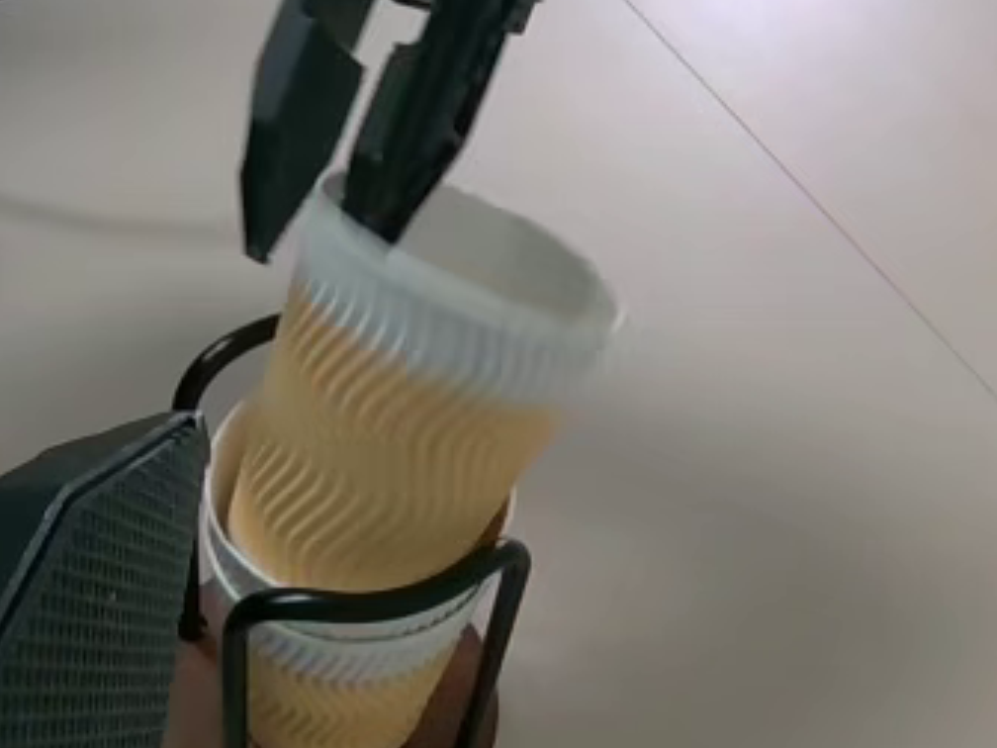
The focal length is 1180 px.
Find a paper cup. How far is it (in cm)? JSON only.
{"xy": [431, 354], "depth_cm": 22.0}
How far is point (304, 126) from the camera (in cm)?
25.0
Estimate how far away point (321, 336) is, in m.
0.230
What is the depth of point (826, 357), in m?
0.489
